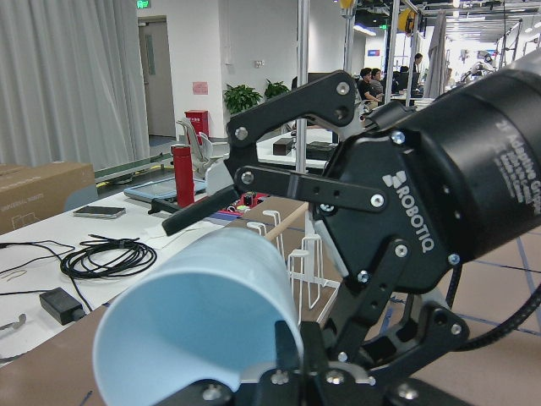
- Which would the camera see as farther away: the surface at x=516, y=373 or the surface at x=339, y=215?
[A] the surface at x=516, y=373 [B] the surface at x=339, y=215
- A
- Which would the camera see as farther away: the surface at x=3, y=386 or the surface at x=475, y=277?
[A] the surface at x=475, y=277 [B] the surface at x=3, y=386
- A
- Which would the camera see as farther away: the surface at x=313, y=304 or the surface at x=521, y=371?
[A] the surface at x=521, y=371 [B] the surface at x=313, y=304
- B
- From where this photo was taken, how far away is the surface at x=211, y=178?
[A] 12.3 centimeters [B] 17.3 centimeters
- B
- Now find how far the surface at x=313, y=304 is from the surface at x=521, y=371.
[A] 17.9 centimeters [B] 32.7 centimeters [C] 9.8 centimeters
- B
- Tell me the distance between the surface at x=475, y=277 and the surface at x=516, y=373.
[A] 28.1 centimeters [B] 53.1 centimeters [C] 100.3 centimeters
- A
